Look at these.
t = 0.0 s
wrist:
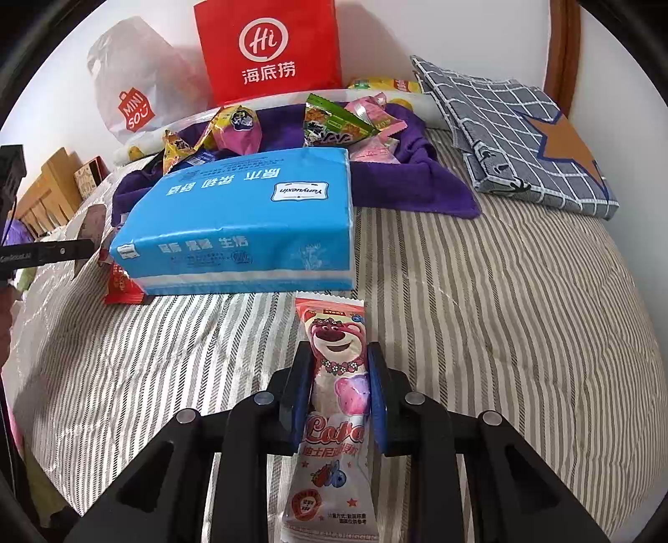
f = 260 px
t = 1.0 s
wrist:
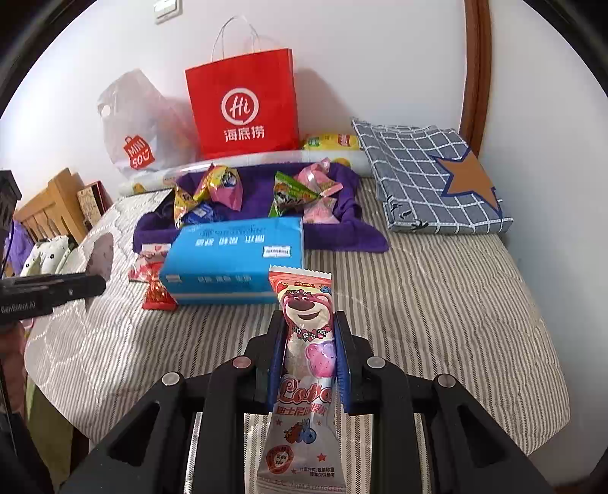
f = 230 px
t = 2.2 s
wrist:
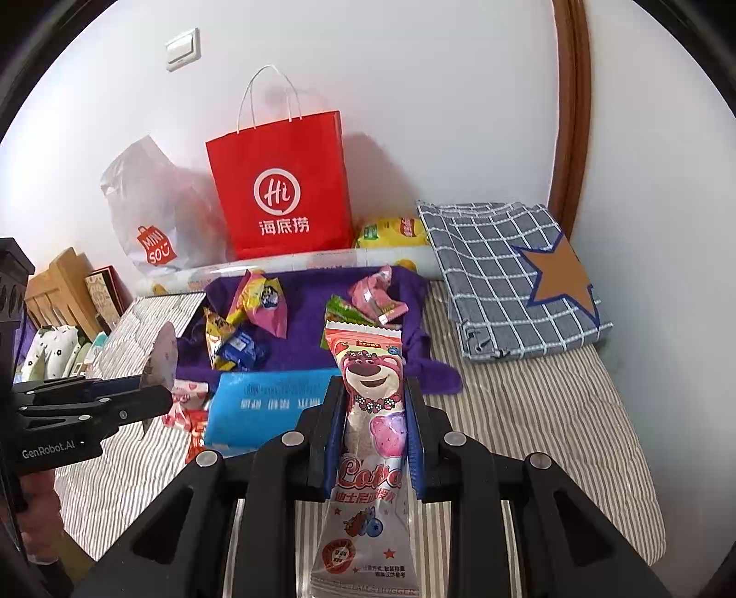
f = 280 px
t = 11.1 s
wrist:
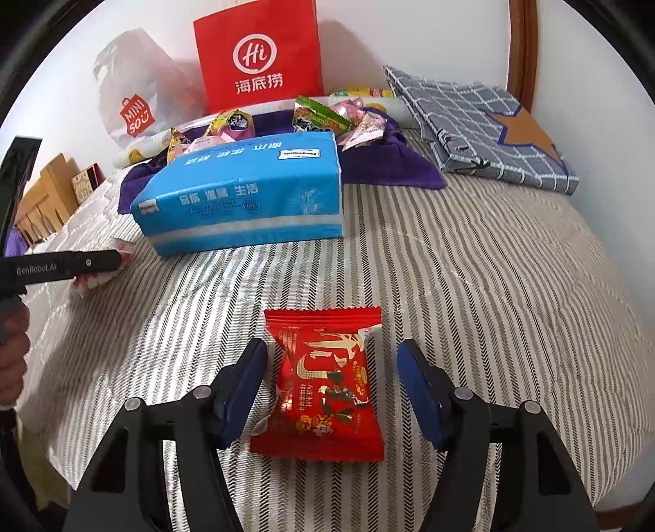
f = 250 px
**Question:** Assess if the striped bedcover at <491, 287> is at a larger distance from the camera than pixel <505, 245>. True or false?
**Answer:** false

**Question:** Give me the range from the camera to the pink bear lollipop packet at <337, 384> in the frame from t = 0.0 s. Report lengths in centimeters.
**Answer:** Approximately 10.0 cm.

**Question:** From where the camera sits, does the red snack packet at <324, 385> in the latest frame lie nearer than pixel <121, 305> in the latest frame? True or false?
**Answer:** true

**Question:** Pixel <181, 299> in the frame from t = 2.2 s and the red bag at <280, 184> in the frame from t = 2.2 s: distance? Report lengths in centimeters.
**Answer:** About 30.4 cm, straight-line.

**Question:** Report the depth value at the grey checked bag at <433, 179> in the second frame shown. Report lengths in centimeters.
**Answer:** Roughly 37.6 cm from the viewpoint.

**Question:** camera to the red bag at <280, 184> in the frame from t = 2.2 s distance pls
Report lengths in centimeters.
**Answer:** Estimated at 41.1 cm.

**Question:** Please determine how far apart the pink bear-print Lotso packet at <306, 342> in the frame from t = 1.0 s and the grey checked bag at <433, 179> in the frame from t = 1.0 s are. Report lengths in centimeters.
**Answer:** The distance is about 40.7 cm.

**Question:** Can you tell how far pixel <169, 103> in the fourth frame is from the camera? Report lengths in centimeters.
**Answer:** 33.2 cm.

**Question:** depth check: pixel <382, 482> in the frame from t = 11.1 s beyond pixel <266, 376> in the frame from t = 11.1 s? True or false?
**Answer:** false

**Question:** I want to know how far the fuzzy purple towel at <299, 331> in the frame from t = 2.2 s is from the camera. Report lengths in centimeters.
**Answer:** The camera is 38.9 cm from the fuzzy purple towel at <299, 331> in the frame from t = 2.2 s.

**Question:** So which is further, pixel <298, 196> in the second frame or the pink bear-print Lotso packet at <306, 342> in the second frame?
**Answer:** It's pixel <298, 196> in the second frame.

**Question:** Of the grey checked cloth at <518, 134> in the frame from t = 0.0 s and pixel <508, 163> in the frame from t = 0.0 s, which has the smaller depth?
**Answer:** Pixel <508, 163> in the frame from t = 0.0 s is the nearer one.

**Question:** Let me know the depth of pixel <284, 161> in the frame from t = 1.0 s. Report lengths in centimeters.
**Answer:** It's about 43.3 cm away.

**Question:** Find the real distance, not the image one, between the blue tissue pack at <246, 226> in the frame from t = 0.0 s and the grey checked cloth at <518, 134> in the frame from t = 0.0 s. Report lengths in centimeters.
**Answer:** Best guess: 35.9 cm.

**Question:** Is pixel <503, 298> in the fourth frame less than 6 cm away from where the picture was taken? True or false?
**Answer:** false

